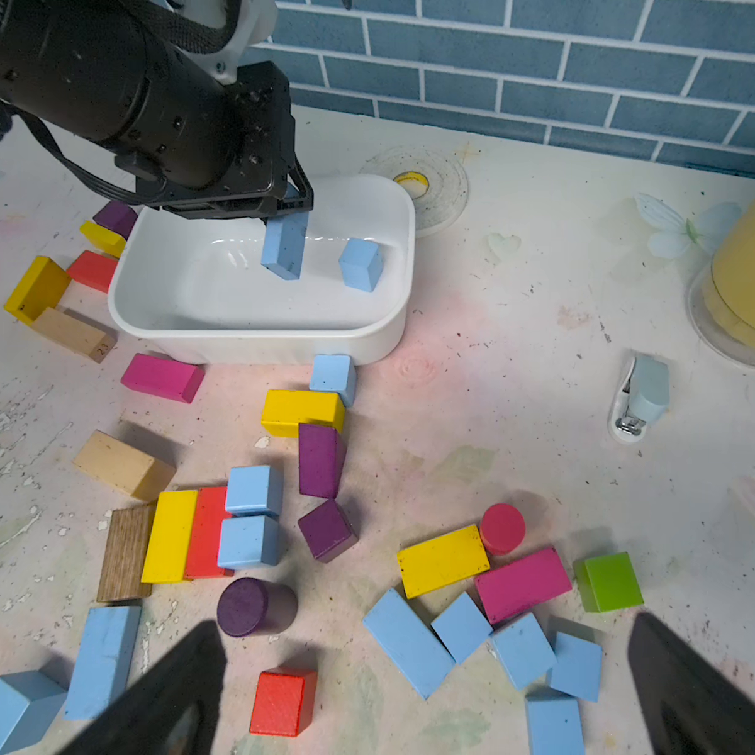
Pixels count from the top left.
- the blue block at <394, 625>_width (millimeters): 29
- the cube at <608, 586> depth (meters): 0.272
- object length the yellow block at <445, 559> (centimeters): 5.9
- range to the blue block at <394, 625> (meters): 0.279
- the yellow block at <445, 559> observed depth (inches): 11.6
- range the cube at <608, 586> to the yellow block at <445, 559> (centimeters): 10.6
